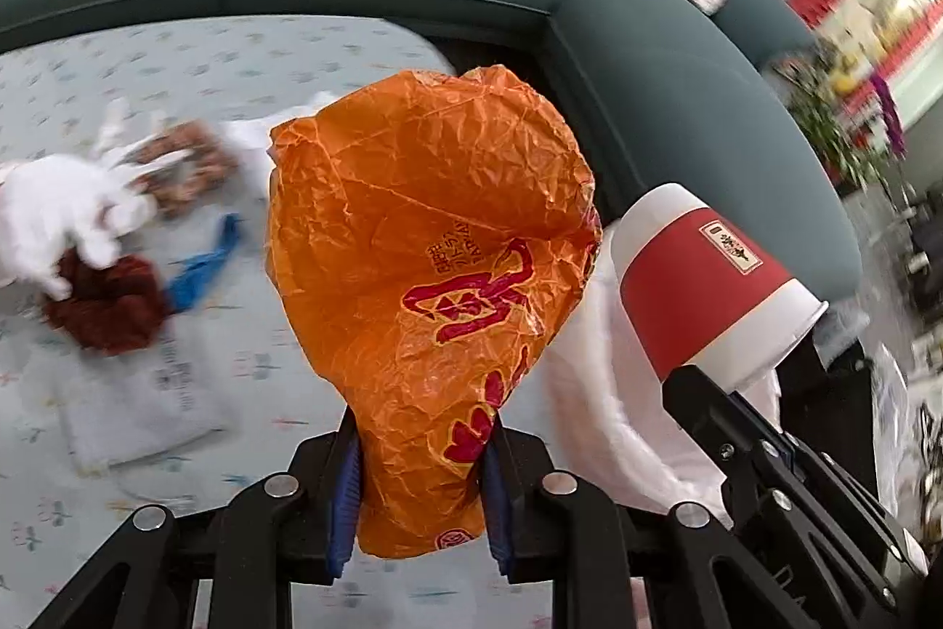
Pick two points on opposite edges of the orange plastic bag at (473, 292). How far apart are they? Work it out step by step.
Real size ~ 8.3 cm
Opposite edges: (303, 350), (595, 252)
Size in the image = sqrt((595 - 303)**2 + (350 - 252)**2) = 308 px
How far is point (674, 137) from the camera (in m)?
0.601
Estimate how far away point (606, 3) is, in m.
0.745
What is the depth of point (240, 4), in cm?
67.2
